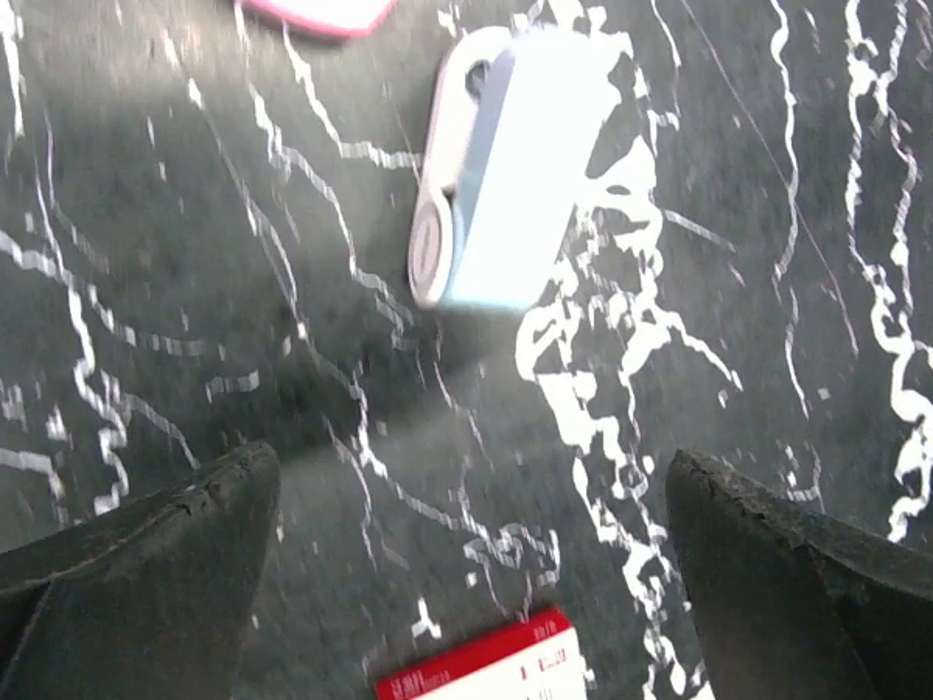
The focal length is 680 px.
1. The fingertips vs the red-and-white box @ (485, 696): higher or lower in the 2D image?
Higher
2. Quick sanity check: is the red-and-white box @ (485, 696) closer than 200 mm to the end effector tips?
Yes
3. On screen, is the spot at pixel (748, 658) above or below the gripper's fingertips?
Below
